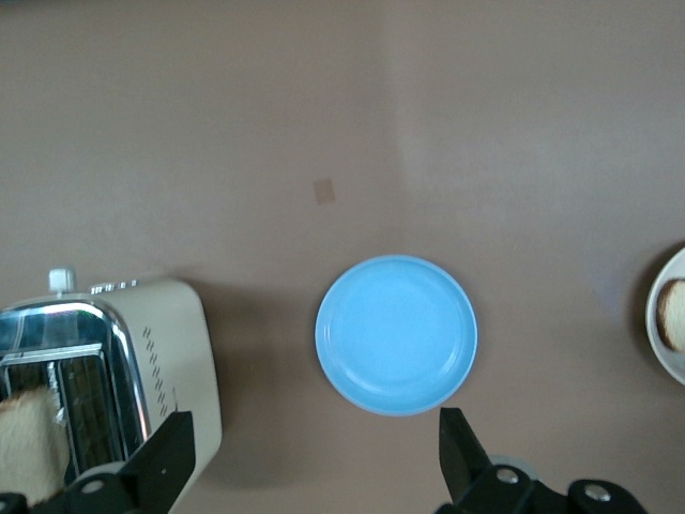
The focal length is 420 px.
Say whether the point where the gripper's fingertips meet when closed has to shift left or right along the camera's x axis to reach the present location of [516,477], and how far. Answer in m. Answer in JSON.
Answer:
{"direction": "right", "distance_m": 0.053}

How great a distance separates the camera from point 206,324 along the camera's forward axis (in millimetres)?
535

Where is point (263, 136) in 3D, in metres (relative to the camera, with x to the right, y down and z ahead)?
(-0.105, -0.160, 0.530)

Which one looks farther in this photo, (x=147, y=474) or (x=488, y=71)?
(x=488, y=71)

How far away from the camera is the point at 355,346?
1.740 feet

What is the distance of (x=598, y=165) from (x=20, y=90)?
2.470 ft

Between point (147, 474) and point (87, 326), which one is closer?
point (147, 474)

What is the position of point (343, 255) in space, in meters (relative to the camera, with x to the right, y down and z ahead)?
(-0.004, -0.008, 0.532)

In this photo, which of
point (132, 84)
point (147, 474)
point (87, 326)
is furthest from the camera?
point (132, 84)

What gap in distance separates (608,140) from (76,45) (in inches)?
27.10

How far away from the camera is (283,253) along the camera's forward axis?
0.54 metres

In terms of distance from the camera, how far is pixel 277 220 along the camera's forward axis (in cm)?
53.6

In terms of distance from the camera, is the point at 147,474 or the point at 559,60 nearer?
the point at 147,474

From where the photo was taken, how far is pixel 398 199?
1.714ft

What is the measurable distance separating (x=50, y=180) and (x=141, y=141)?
0.457 feet

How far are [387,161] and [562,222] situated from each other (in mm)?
228

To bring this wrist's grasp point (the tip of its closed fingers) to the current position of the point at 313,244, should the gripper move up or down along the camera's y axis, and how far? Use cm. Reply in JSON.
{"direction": "up", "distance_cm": 8.4}

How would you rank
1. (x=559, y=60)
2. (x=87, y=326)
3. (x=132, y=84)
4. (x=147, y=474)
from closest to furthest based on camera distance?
(x=147, y=474), (x=87, y=326), (x=559, y=60), (x=132, y=84)

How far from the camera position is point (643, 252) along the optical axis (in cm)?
50.4

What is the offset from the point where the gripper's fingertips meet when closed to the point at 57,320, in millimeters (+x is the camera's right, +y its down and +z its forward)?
(-252, -8, 210)

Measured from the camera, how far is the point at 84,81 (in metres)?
0.54

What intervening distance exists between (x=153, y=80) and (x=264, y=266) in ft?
0.93

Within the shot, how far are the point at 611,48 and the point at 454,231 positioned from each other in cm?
28.5

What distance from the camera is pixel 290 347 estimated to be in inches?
21.48

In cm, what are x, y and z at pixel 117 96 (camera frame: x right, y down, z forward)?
(-30.1, -21.7, 54.2)

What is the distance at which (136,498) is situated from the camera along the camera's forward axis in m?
0.11

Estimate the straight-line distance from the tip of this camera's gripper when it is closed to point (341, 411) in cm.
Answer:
40.6
